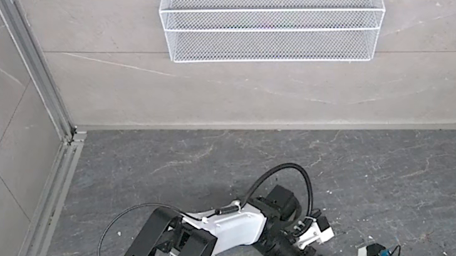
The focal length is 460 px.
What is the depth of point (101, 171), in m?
1.15
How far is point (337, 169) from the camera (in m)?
1.15
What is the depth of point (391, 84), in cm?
116.9
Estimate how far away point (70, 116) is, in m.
1.24
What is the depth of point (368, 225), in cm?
103.7
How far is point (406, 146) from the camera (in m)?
1.20
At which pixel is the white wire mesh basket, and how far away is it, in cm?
(200, 25), 90.3 cm
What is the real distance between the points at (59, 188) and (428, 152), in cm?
94.4
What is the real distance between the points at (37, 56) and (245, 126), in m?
0.53
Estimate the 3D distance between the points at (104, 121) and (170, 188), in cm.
31.2
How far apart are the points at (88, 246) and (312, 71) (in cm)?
67.0
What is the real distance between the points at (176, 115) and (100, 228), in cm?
37.0
